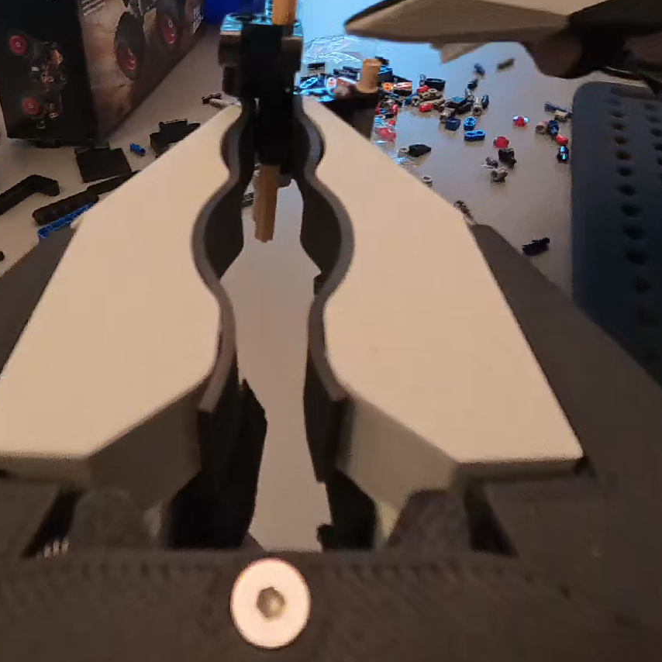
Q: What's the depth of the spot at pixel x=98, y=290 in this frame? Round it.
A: 8 cm
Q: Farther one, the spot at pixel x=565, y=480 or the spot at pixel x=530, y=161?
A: the spot at pixel x=530, y=161
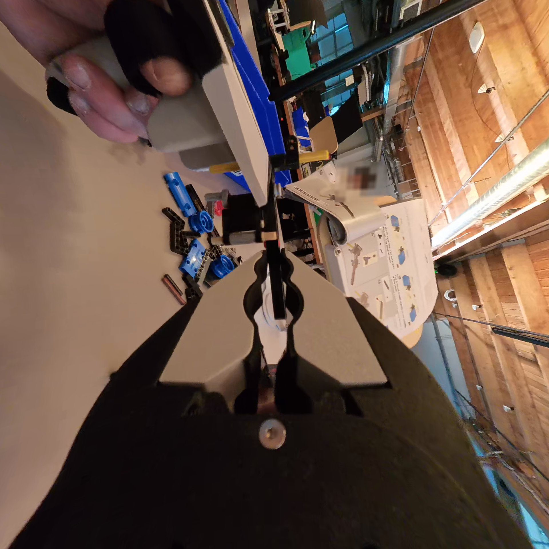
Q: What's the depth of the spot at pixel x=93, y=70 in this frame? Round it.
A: 13 cm
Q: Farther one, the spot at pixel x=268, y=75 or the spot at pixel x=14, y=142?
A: the spot at pixel x=268, y=75
